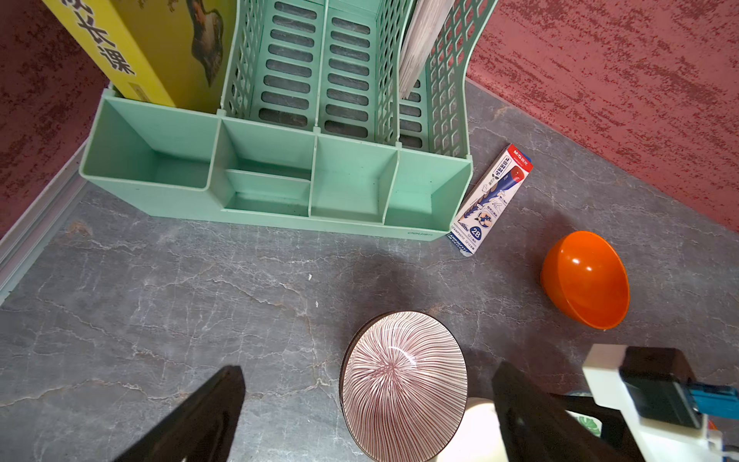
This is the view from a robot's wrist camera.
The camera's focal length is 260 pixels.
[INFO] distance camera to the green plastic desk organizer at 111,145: 20.7 cm
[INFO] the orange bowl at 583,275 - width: 11.9 cm
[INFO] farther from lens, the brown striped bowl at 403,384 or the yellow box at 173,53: The brown striped bowl
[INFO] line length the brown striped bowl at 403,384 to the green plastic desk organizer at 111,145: 32.2 cm
